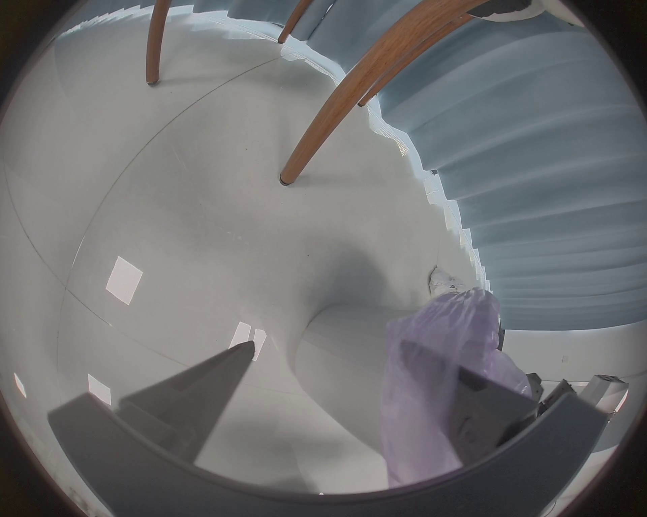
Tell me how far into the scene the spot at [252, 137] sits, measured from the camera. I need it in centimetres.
Approximately 26.5 centimeters
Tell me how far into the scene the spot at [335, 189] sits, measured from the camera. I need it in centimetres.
Approximately 35.4 centimeters
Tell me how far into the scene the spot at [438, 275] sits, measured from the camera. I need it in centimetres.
Approximately 50.6 centimeters
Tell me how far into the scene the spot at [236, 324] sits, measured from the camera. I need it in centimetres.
Approximately 23.8 centimeters
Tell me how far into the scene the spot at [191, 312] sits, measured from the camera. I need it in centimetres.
Approximately 20.7 centimeters
